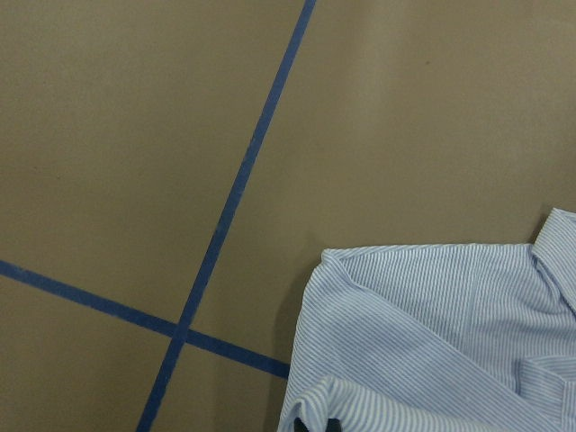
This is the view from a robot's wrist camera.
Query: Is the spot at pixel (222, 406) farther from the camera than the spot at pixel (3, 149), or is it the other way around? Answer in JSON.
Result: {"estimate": "spot at pixel (3, 149)"}
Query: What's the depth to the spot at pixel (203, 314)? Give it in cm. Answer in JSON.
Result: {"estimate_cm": 30.9}
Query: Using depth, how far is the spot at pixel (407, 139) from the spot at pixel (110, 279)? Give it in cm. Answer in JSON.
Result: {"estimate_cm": 26.2}
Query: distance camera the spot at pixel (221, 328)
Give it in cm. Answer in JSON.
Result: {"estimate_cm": 30.7}
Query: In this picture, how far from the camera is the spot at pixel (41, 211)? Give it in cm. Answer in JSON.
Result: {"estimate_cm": 33.2}
